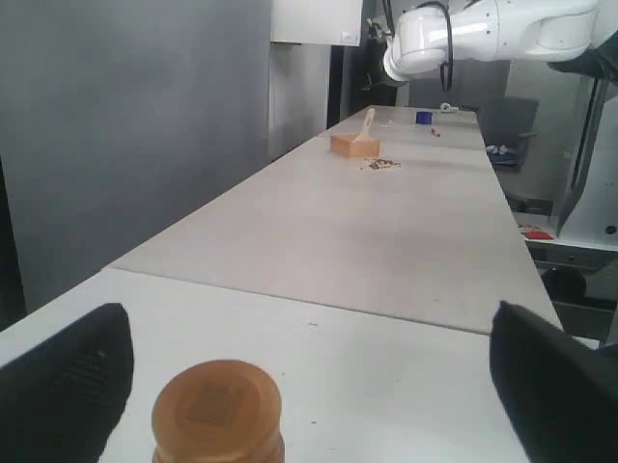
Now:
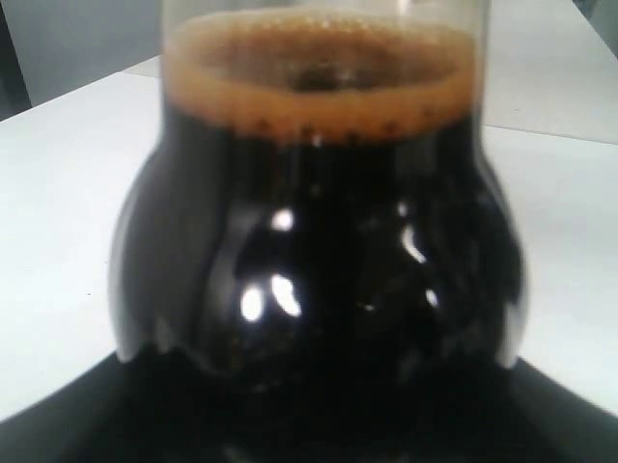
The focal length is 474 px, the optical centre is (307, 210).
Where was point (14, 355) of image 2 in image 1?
out of view
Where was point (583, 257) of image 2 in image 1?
out of view
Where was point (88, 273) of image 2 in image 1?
out of view
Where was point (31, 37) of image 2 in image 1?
[30, 230]
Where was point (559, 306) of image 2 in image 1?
out of view
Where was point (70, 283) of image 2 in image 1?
out of view
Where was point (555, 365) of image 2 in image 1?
out of view
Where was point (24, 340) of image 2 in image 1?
out of view
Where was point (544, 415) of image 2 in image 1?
on the gripper
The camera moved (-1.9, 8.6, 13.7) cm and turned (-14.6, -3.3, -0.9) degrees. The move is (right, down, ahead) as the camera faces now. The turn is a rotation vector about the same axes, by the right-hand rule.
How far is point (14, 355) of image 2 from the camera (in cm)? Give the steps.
Same point in image 1: out of view, so can't triangulate
Estimated depth: about 25.1 cm
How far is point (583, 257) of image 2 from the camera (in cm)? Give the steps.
Same point in image 1: out of view, so can't triangulate
Estimated depth: about 33.7 cm
